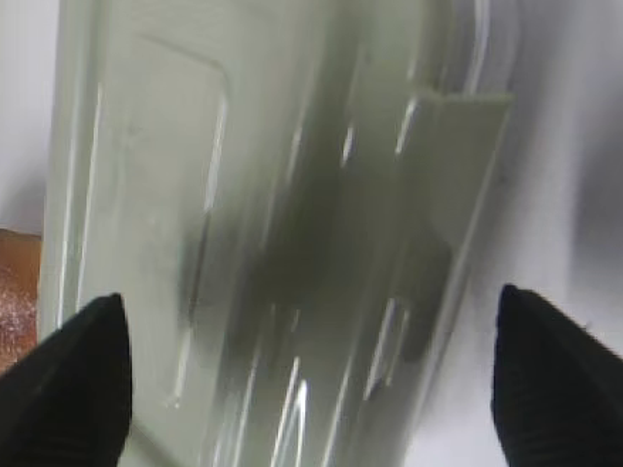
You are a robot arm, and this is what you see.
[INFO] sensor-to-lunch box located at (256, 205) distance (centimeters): 11.3
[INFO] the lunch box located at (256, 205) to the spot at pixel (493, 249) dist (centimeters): 6.2
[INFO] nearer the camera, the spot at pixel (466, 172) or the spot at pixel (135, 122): spot at pixel (466, 172)
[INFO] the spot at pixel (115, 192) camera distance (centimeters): 14.3
